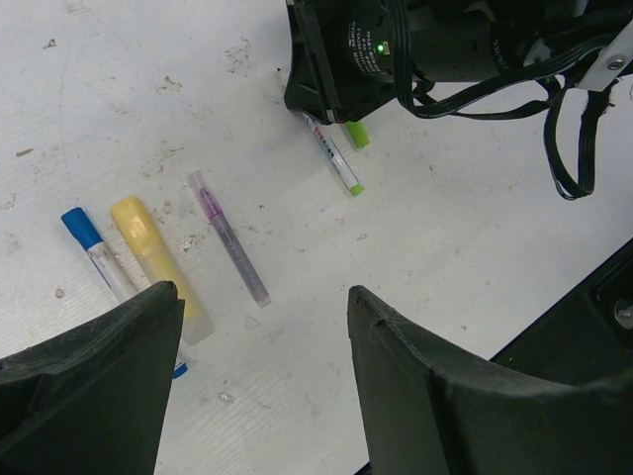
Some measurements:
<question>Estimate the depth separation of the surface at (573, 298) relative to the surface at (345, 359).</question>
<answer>3.5 inches</answer>
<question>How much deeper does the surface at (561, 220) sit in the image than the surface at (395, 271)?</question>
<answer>2.9 inches</answer>
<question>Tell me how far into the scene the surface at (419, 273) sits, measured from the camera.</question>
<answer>15.5 inches</answer>
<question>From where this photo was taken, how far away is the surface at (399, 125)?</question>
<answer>16.4 inches</answer>
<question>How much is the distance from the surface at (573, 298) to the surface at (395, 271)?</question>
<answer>7.7 inches</answer>
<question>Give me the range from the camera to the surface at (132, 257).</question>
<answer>12.3 inches</answer>
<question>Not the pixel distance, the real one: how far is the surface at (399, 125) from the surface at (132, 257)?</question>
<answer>10.6 inches</answer>
